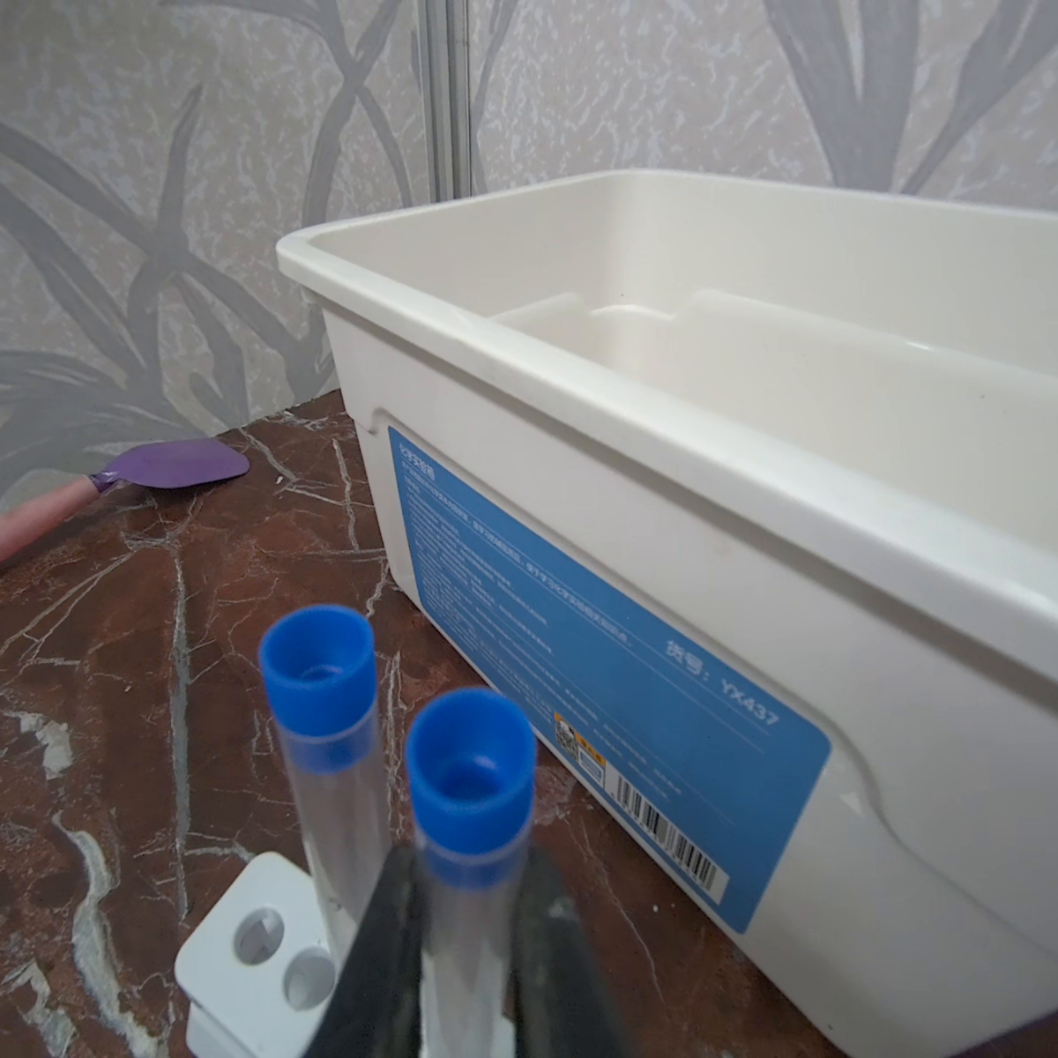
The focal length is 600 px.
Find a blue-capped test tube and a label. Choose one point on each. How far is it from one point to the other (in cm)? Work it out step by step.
Blue-capped test tube: at (319, 644), depth ≈ 8.6 cm
Label: at (696, 751), depth ≈ 16.2 cm
Difference in the image plane ≈ 9.4 cm
Depth difference = 16.2 − 8.6 = 7.6 cm
Total distance = √(difference in the image plane² + depth difference²) = √(9.4² + 7.6²) = 12.1 cm
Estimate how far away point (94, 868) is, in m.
0.228
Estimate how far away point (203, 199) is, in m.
0.497
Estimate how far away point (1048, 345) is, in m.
0.228
